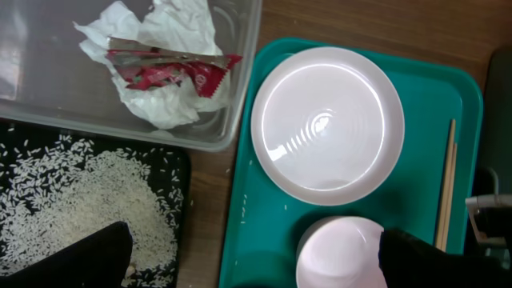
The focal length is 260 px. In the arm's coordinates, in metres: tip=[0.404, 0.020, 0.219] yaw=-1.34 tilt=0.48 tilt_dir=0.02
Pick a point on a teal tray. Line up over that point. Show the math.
Teal tray: at (438, 90)
Where the gripper would land: (235, 176)
Offset right in the image ≈ 0.267 m
Offset up in the image ≈ 0.112 m
Image right, in the arm's axes = (cos(yaw), sin(yaw)) = (cos(-1.34), sin(-1.34)) = (0.229, -0.973)
Image up, in the arm's axes = (-sin(yaw), cos(yaw)) = (0.973, 0.229)
Move = offset right × image right + offset up × image up = 0.267 × (0.229, -0.973) + 0.112 × (0.973, 0.229) = (0.170, -0.234) m
Goal = tip + move = (0.404, 0.020) + (0.170, -0.234) = (0.574, -0.214) m
Length of the move = √(0.170² + (-0.234)²) = 0.289 m
Lined up before moving (within 0.02 m)? 0.289 ≥ 0.02, so no
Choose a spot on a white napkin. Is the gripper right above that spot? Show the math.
White napkin: at (177, 28)
Where the gripper would land: (235, 176)
Offset right in the image ≈ -0.063 m
Offset up in the image ≈ 0.153 m
Image right, in the arm's axes = (cos(yaw), sin(yaw)) = (cos(-1.34), sin(-1.34)) = (0.229, -0.973)
Image up, in the arm's axes = (-sin(yaw), cos(yaw)) = (0.973, 0.229)
Move = offset right × image right + offset up × image up = -0.063 × (0.229, -0.973) + 0.153 × (0.973, 0.229) = (0.134, 0.096) m
Goal = tip + move = (0.404, 0.020) + (0.134, 0.096) = (0.538, 0.116) m
Length of the move = √(0.134² + 0.096²) = 0.165 m
Lined up (within 0.02 m)? 0.165 ≥ 0.02, so no
